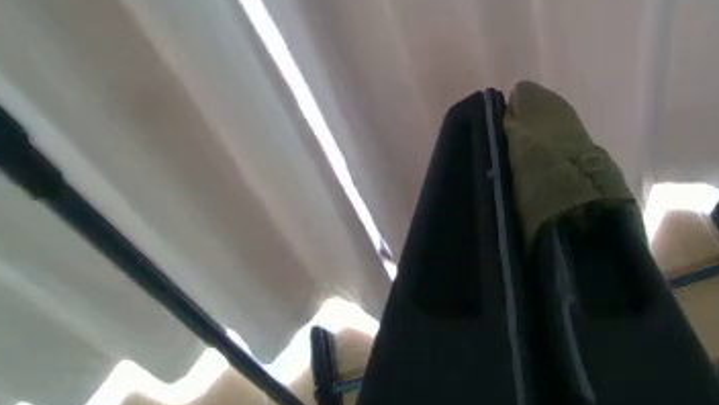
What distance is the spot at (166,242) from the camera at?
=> The depth is 871 mm.
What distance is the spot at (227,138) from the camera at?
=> The depth is 829 mm.
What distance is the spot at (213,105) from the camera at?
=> The depth is 767 mm.
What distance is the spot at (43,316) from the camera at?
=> The depth is 1059 mm.
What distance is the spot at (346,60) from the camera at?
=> The depth is 700 mm.
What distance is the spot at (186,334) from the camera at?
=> The depth is 1170 mm.
